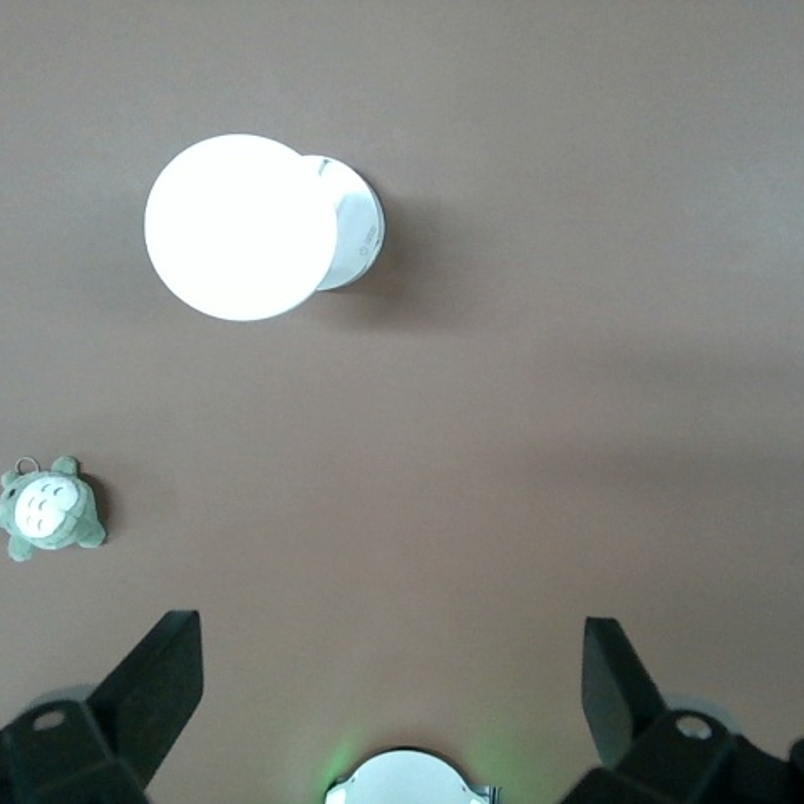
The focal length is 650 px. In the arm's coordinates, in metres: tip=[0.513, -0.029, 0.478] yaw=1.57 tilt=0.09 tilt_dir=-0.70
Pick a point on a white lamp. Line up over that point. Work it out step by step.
White lamp: pixel (255, 225)
Going straight down, the gripper lands at: (451, 395)
Error right in the image: about -0.111 m
Error up in the image: about 0.139 m
Image right, in the arm's axes = (cos(yaw), sin(yaw)) = (cos(1.57), sin(1.57)) = (0.001, 1.000)
Image up, in the arm's axes = (-sin(yaw), cos(yaw)) = (-1.000, 0.001)
Move = error right * image right + error up * image up = -0.111 * (0.001, 1.000) + 0.139 * (-1.000, 0.001) = (-0.139, -0.111) m
Goal = tip + move = (0.513, -0.029) + (-0.139, -0.111) = (0.374, -0.140) m
Distance to move = sqrt((-0.139)^2 + (-0.111)^2) = 0.178 m
Lined up already (within 0.02 m)? 0.178 >= 0.02, so no
